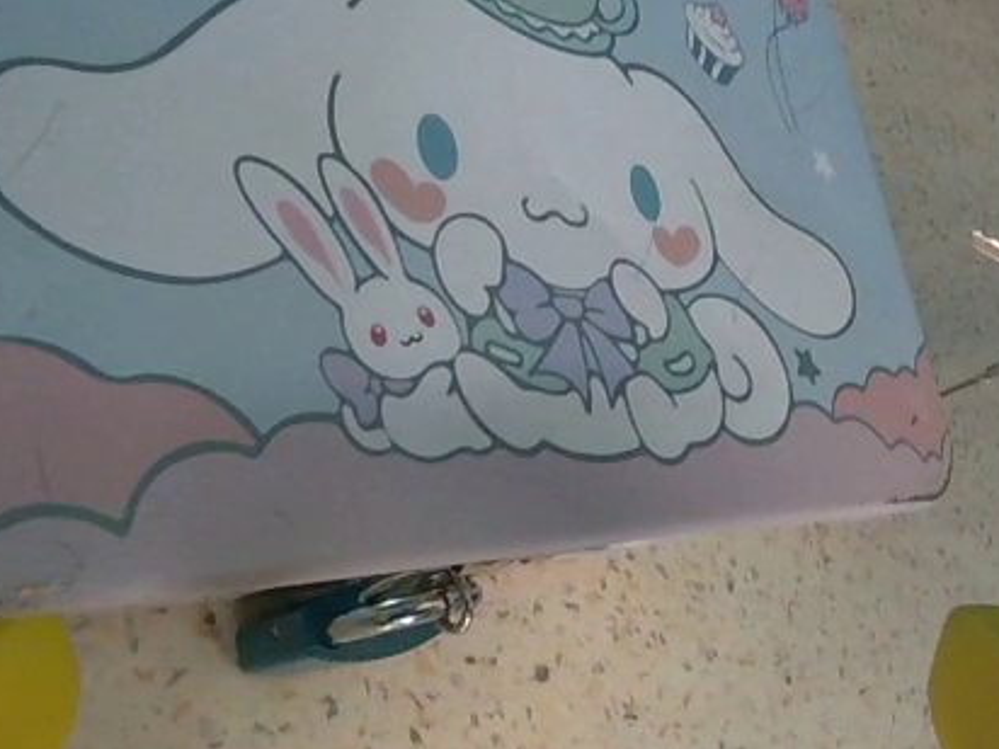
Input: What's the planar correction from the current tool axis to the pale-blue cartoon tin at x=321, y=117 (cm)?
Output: You'd move 2 cm left and 5 cm up.
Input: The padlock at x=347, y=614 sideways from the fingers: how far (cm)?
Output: My estimate is 2 cm left.
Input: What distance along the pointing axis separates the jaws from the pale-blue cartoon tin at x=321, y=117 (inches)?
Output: I'd say 1 in.
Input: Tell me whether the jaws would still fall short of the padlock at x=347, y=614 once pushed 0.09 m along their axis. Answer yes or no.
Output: no
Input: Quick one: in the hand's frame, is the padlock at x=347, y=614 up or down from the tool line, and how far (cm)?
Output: Move 3 cm down.
